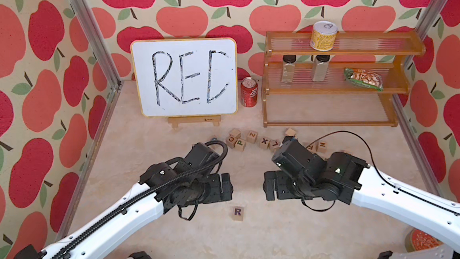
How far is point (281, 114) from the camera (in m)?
1.110
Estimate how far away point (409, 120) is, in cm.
115.4
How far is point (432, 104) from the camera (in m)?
0.995
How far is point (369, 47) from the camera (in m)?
1.131
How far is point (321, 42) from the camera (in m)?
0.891
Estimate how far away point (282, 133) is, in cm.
105.7
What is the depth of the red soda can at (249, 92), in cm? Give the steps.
Actual span ≈ 12.2 cm
Edge pixels: (249, 76), (249, 107)
Span in pixels = 107 - 76 = 31 px
Focal length ≈ 290 px
Distance from the camera = focal length × actual span / span in pixels = 290 × 12.2 / 31 = 114.1 cm
